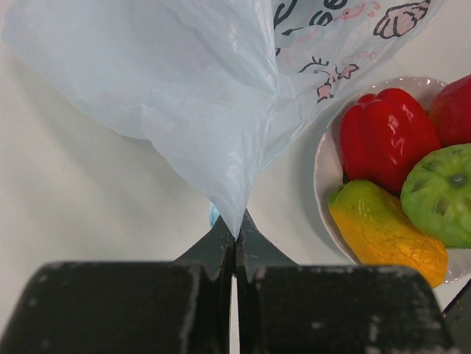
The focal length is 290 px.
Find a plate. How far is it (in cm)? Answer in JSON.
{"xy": [424, 88], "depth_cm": 29.4}
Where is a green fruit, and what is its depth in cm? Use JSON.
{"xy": [436, 195], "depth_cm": 19.1}
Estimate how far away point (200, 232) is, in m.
0.303
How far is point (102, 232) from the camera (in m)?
0.297
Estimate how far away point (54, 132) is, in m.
0.300
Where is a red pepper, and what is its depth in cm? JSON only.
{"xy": [388, 133], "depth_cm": 23.3}
